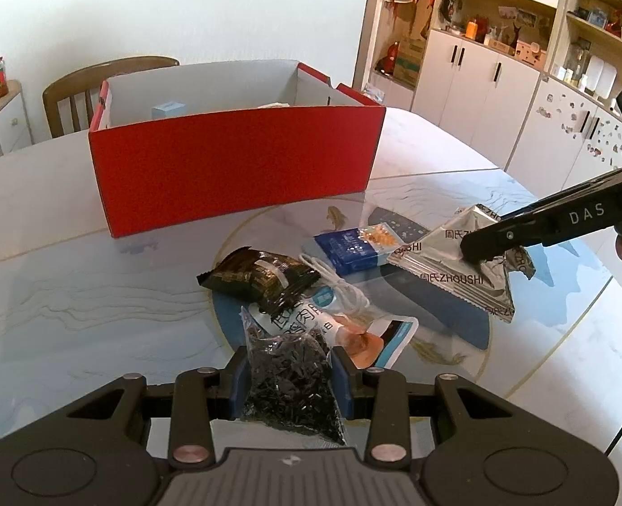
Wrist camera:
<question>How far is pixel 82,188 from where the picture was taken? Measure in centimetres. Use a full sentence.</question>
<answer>The depth of pixel 82,188 is 32.7 centimetres.</answer>
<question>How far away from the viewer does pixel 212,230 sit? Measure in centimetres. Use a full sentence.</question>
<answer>Pixel 212,230 has a depth from the camera of 29.9 centimetres.</answer>
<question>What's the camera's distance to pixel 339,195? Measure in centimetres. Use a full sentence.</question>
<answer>Seen from the camera, pixel 339,195 lies at a depth of 37.5 centimetres.</answer>
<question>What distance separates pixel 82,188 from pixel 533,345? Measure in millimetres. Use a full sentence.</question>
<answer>The distance separating pixel 82,188 and pixel 533,345 is roughly 506 millimetres.</answer>
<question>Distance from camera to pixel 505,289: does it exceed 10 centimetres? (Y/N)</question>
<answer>Y</answer>
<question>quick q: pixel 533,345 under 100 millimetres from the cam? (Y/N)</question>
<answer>N</answer>
